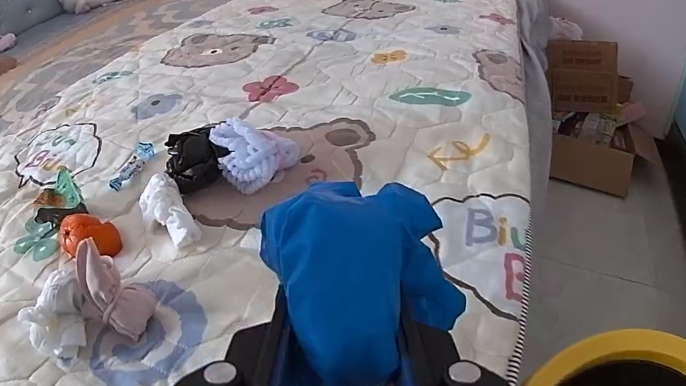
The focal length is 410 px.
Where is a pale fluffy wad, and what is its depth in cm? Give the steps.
Pixel: (250, 153)
Edge pixels: (231, 118), (274, 179)
Size in the image = sqrt((274 - 231)^2 + (179 - 118)^2) = 75 px
Real size ≈ 7.0 cm
Depth = focal length * real size / size in the image = 410 * 7.0 / 75 = 38.3 cm
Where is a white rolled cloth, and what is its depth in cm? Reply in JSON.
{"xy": [169, 210], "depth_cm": 32.7}
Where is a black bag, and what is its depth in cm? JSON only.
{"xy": [193, 157], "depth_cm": 38.1}
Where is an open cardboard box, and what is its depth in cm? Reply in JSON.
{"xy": [593, 130], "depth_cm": 132.1}
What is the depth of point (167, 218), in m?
0.330
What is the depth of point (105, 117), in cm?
56.9
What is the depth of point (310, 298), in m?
0.098
